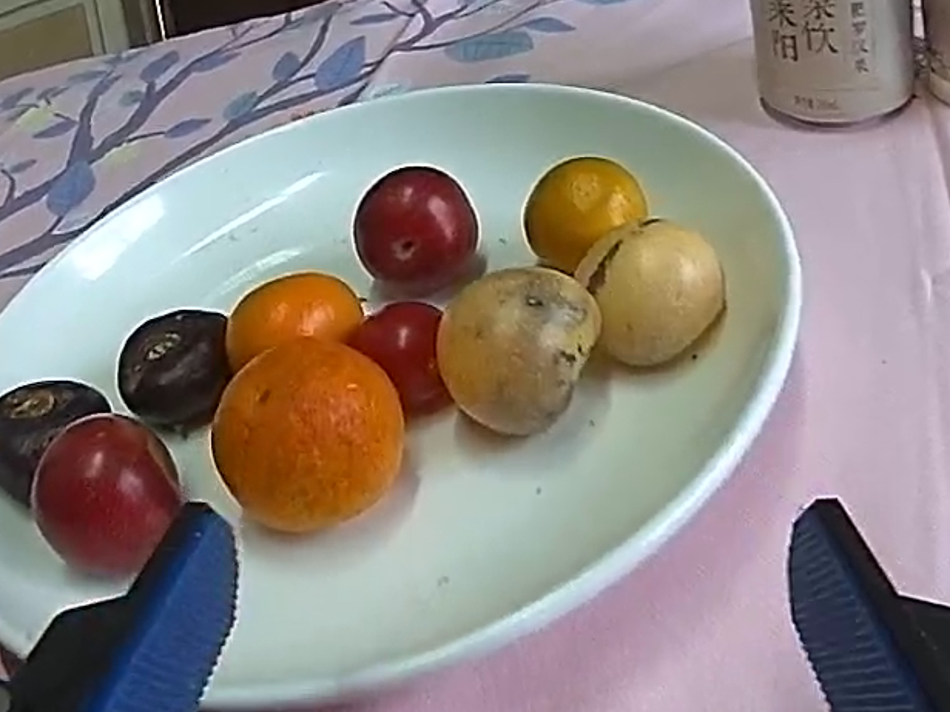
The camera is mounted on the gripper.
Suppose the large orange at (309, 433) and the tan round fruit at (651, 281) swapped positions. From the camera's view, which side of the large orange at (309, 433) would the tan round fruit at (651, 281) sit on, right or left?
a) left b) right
a)
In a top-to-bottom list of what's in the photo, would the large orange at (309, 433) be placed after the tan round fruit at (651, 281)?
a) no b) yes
b)
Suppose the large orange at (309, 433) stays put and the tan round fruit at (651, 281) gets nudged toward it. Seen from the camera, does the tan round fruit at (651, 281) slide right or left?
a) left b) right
a)
